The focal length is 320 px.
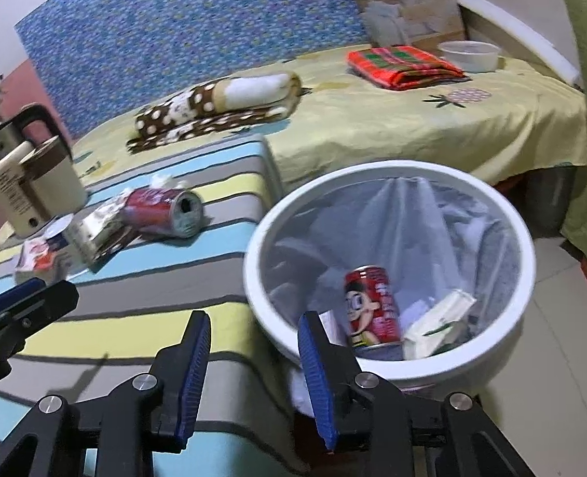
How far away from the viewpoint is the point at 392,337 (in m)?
0.293

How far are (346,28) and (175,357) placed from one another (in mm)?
1586

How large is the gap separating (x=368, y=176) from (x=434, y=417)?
11.46 inches

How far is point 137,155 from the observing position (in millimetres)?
823

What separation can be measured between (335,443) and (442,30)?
1.347 meters

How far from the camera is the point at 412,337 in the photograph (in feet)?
0.969

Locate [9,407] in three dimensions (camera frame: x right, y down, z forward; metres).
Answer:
(-0.258, 0.161, 0.176)

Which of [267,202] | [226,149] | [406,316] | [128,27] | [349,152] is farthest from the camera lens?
[128,27]

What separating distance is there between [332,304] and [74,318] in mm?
276

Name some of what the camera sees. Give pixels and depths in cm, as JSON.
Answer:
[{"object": "small white carton", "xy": [440, 324], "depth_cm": 28.8}, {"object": "red cartoon can", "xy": [373, 313], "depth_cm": 30.1}, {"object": "white trash bin", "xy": [513, 313], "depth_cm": 16.5}]

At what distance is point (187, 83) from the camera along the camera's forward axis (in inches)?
52.76

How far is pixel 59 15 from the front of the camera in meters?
0.960

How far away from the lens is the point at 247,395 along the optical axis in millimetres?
189

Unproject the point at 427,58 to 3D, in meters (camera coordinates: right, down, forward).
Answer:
(0.432, -0.545, 0.810)

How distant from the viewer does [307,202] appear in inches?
12.91

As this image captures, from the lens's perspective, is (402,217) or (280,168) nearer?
(402,217)

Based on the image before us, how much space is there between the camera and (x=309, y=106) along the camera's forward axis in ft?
2.550

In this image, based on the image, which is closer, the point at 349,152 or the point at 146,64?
the point at 349,152
